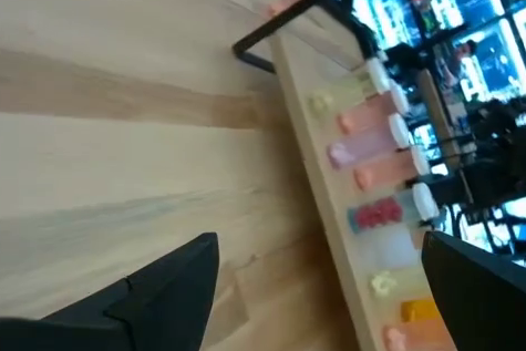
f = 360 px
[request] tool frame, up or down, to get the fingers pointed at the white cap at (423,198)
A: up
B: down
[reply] B
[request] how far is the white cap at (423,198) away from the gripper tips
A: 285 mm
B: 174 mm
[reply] B
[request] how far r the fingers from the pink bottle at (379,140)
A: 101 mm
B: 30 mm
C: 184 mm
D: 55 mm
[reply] C
